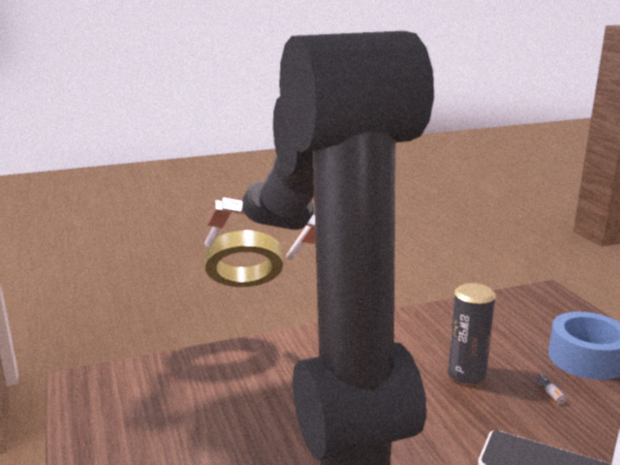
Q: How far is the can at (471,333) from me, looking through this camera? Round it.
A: 36 inches
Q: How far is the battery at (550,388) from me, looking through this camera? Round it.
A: 36 inches
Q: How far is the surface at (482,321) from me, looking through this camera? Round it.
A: 35 inches
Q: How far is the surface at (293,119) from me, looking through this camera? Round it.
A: 21 inches
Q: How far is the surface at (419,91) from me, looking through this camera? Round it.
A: 20 inches
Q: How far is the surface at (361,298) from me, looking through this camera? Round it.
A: 22 inches
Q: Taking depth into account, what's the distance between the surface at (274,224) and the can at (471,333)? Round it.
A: 12 inches
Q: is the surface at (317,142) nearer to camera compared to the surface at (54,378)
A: Yes
